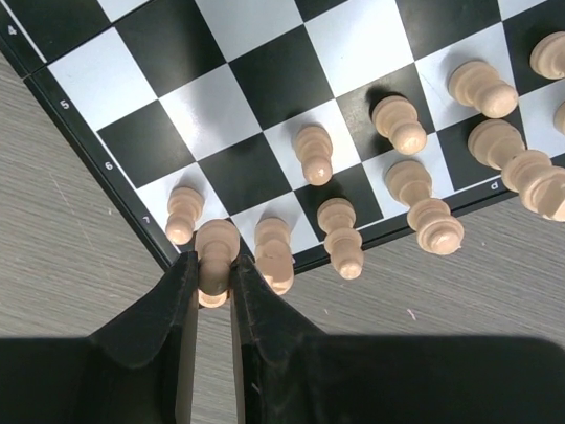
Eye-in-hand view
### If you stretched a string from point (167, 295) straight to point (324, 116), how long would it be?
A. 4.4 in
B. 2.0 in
A

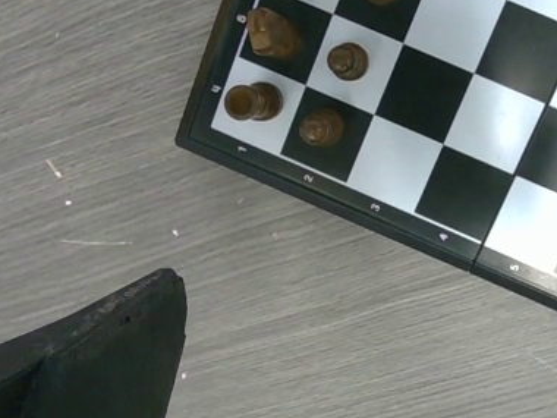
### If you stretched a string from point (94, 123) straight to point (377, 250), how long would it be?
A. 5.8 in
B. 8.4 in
A

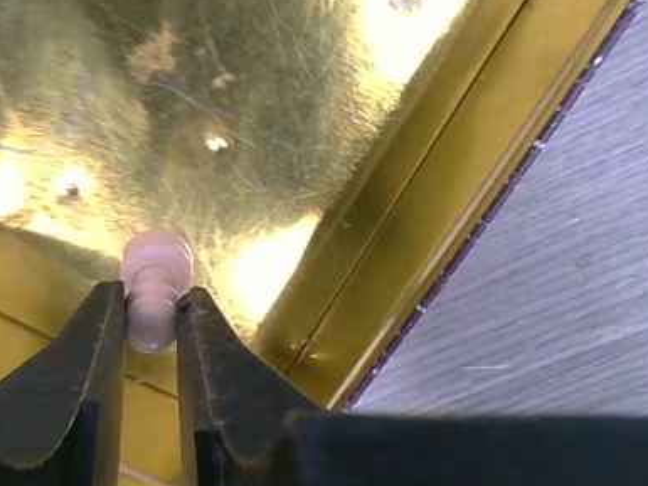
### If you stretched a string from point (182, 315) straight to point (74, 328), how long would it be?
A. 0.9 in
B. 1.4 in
A

